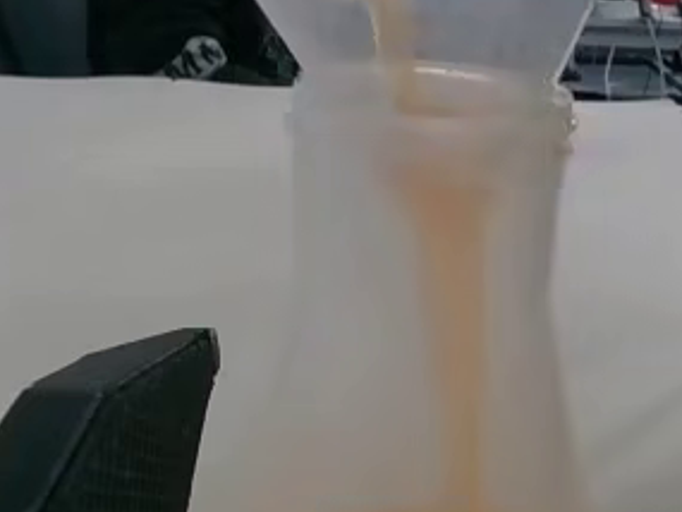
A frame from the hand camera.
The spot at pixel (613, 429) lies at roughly 283 mm from the camera.
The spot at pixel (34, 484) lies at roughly 68 mm from the camera.
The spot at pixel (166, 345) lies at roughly 98 mm from the camera.
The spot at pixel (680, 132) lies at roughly 646 mm from the camera.
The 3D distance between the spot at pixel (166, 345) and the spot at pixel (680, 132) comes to 613 mm.
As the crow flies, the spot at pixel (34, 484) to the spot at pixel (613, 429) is 243 mm.
